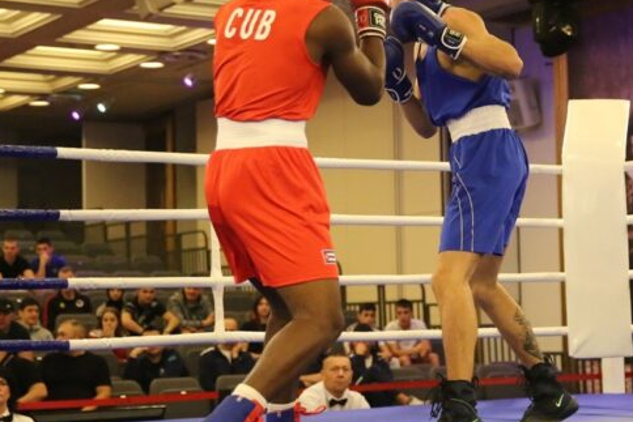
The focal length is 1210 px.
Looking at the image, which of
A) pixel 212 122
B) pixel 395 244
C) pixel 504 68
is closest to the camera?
pixel 504 68

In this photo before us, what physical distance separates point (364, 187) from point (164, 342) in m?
8.84

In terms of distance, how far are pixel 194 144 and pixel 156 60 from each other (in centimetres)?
295

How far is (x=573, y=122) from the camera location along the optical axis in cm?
437

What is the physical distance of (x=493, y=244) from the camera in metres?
3.16

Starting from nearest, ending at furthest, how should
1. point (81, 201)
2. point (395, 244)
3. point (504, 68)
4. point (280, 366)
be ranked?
point (280, 366)
point (504, 68)
point (395, 244)
point (81, 201)

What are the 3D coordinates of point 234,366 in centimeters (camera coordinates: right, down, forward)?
(-46, 88, 691)

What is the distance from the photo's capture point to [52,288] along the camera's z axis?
3.75 meters

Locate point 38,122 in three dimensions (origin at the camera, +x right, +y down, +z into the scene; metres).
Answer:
(-3.82, -1.22, 16.72)

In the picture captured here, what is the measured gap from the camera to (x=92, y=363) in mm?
6325

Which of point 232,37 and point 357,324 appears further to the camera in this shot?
point 357,324

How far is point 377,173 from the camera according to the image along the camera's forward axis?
12.3m

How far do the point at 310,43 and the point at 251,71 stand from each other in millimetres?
138

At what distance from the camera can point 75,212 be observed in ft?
12.7

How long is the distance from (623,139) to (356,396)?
201 cm

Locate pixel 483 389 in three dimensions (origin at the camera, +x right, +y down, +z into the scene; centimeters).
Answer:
(95, 102, 689)

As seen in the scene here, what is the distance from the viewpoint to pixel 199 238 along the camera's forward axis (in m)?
14.9

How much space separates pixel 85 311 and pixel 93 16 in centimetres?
337

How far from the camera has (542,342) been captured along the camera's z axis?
1092 cm

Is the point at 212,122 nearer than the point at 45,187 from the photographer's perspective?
Yes

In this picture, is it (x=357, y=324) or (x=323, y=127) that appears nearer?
(x=357, y=324)

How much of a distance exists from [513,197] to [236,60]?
0.98m

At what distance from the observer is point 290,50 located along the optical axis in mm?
2543
